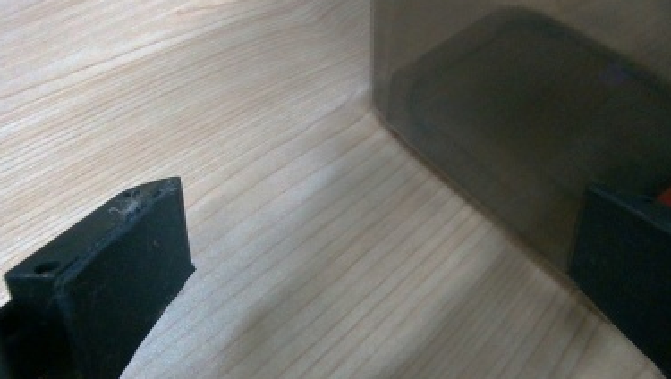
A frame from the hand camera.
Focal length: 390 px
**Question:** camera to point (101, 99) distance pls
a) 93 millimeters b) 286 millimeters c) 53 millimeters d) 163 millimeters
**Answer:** d

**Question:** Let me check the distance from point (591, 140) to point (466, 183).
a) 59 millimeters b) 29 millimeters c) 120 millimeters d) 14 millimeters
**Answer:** a

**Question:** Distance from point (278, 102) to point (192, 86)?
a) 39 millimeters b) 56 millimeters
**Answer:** a

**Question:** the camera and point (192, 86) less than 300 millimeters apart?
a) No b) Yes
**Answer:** b

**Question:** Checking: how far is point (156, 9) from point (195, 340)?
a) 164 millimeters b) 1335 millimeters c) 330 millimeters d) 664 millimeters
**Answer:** a

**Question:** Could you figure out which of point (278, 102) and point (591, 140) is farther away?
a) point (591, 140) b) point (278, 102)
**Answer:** b

